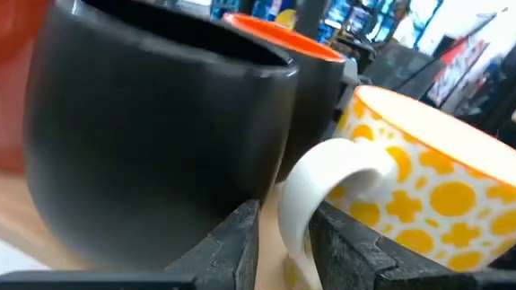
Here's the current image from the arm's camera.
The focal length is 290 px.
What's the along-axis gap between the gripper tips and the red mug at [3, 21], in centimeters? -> 3.0 centimeters
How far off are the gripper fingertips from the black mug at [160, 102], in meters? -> 0.060 meters
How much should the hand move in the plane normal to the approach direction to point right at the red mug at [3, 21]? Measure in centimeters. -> left by 11.0 centimeters / up by 7.0 centimeters
